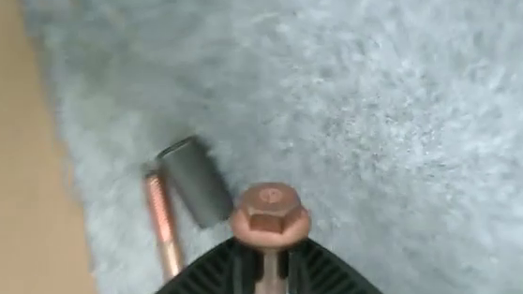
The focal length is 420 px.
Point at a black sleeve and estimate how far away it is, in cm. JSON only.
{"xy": [195, 182], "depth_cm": 16.0}
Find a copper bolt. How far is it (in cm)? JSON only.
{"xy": [269, 219], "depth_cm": 11.7}
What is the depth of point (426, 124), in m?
0.161
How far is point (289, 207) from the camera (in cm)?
11.9
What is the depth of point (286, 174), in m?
0.173
